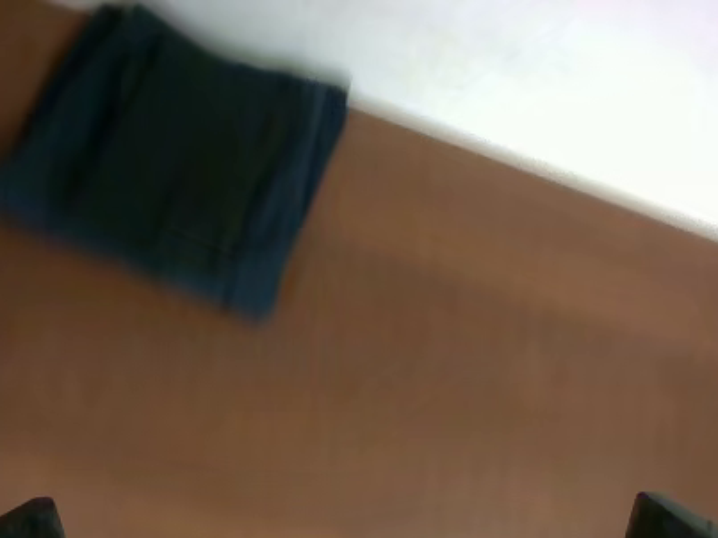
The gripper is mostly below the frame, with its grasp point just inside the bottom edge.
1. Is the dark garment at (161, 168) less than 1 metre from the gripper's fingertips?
Yes.
